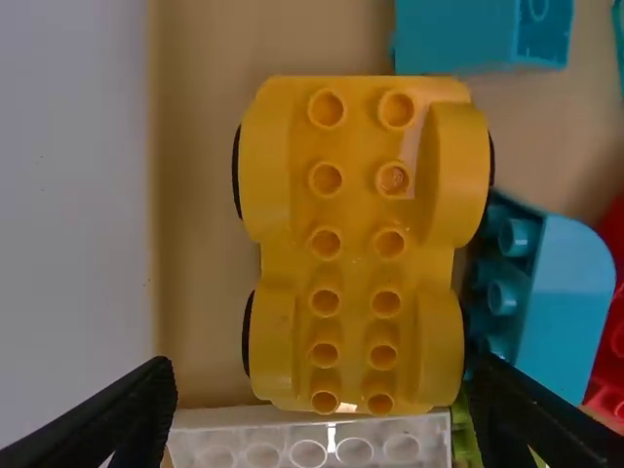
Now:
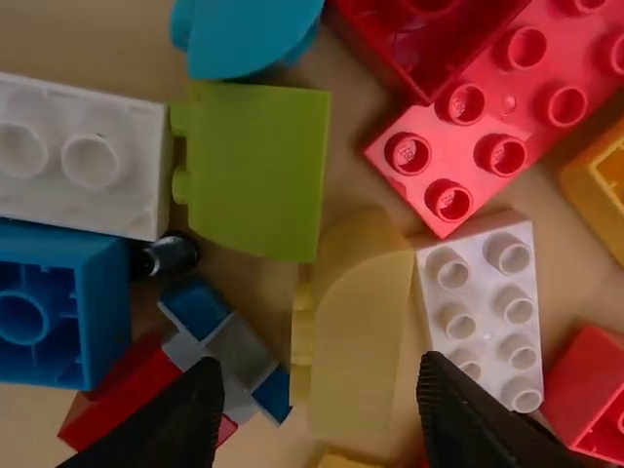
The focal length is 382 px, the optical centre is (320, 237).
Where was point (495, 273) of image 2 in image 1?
out of view
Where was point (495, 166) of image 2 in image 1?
out of view
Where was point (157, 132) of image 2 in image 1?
[448, 429]
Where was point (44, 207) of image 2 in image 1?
out of view
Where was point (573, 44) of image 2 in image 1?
out of view
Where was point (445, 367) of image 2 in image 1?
on the gripper
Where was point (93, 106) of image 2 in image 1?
[403, 421]
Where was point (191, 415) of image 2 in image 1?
on the gripper
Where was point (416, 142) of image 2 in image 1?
out of view
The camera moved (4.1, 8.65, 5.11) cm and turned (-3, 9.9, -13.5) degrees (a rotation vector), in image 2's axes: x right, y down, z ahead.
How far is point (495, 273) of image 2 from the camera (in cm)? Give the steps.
Match in image 1: out of view, so can't triangulate
Depth by eye ≈ 10.4 cm
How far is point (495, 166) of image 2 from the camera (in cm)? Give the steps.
Match in image 1: out of view, so can't triangulate
Depth by eye ≈ 9.2 cm
